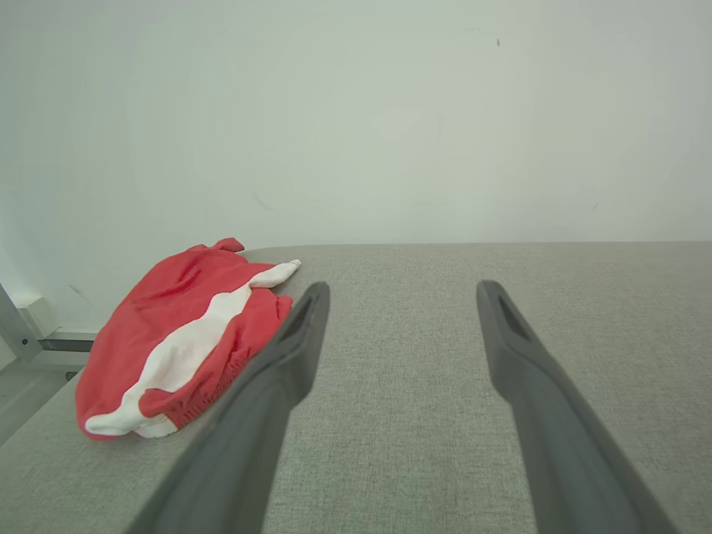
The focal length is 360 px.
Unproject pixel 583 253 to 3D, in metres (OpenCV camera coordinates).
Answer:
(0.268, -0.017, 0.399)

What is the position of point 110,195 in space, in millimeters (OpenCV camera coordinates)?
(-452, -132, 726)

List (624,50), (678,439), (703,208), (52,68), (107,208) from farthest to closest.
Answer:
(107,208), (52,68), (703,208), (624,50), (678,439)

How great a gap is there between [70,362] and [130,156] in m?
0.46

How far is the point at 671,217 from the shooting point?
0.55 meters

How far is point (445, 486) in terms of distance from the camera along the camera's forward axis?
0.625ft

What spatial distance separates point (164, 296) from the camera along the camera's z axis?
14.82 inches

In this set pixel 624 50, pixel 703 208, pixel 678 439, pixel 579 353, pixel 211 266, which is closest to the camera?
pixel 678 439

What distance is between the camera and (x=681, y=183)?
530 millimetres

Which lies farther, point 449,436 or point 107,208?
point 107,208

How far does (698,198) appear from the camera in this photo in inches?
21.02

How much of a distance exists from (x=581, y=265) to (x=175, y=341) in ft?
1.30

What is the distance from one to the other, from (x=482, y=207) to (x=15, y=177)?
87.9 cm

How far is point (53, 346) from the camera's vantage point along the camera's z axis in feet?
2.79

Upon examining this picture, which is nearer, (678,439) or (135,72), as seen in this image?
(678,439)

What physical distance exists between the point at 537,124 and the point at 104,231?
32.09 inches

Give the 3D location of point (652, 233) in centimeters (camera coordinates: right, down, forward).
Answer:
(51.4, -6.0, 57.1)

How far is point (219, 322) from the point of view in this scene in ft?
1.04

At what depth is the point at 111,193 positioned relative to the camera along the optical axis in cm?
72.5

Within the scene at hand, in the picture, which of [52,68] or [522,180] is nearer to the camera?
[522,180]

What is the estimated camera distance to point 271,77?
23.14 inches

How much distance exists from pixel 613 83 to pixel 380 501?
2.047 ft

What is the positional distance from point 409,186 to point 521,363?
1.849 feet
